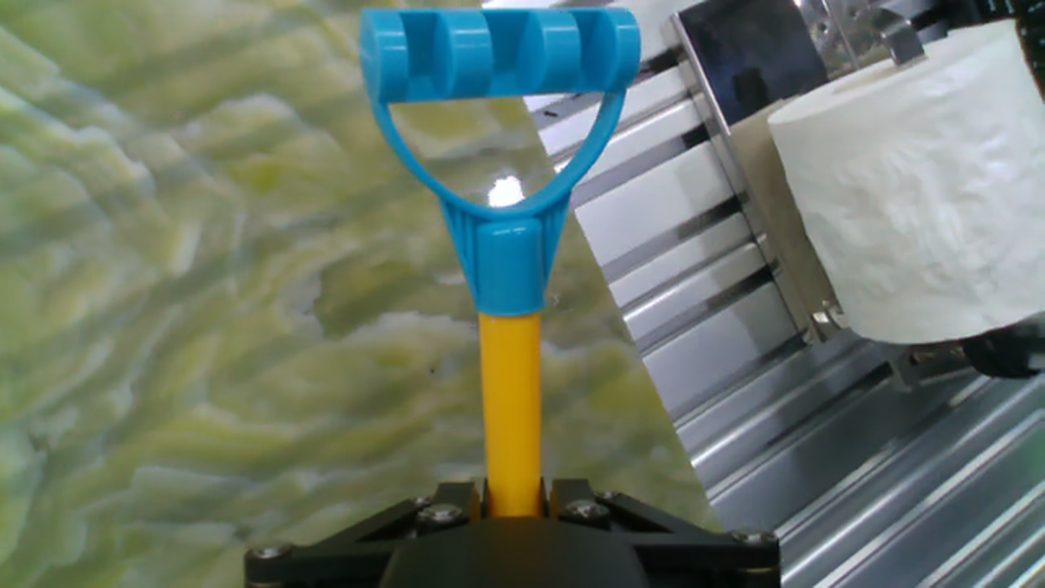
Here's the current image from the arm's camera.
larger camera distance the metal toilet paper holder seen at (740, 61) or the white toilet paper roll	The metal toilet paper holder.
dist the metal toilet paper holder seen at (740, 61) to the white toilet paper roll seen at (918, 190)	12 cm.
